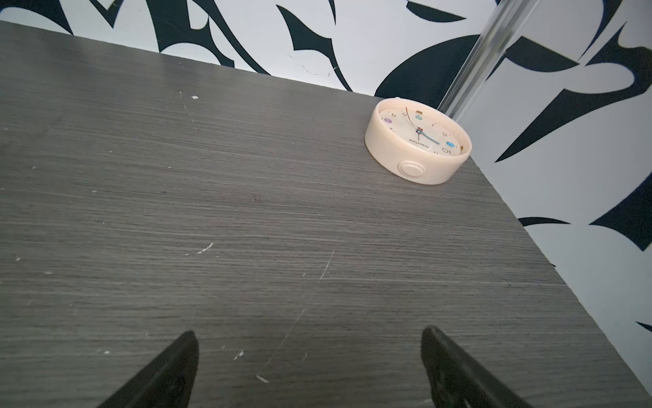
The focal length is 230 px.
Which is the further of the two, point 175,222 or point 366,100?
point 366,100

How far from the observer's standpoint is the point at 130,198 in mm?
184

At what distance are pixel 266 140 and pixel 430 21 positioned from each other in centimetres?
33.4

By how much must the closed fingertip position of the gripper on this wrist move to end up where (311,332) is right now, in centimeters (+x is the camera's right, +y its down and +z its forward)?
(-0.6, 2.6, 5.1)

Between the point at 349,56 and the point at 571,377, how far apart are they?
448mm

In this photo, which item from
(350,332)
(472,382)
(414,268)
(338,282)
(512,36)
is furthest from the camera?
(512,36)

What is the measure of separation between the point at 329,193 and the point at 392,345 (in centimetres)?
13.4

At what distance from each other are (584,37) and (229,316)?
18.41 inches

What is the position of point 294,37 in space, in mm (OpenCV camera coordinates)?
(-42, -260, 382)

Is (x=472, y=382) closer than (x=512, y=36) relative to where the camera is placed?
Yes

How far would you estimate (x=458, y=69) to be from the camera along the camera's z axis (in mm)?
418

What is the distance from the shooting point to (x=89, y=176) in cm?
19.0

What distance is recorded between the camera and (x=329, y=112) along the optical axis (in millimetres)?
357

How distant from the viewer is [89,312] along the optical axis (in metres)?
0.131

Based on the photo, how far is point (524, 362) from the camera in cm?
16.4

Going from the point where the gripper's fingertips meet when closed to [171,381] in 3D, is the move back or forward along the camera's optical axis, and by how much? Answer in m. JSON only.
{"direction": "back", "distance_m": 0.019}

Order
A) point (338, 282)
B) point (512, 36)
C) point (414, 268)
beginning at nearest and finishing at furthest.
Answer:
point (338, 282), point (414, 268), point (512, 36)

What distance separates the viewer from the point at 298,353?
13.7cm

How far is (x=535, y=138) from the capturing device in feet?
1.034

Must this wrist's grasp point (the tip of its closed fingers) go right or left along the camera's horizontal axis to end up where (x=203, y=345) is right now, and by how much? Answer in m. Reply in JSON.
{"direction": "left", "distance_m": 0.067}

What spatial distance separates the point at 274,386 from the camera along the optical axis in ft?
0.409

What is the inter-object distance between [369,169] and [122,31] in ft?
1.463

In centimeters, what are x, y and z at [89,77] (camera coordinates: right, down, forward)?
(-29.0, -14.9, 28.7)

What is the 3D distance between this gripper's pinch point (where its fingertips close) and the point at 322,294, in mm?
69

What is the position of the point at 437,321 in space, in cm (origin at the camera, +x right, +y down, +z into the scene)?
(8.7, 8.1, 16.9)

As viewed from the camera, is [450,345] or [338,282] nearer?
[450,345]

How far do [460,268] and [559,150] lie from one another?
22.7cm
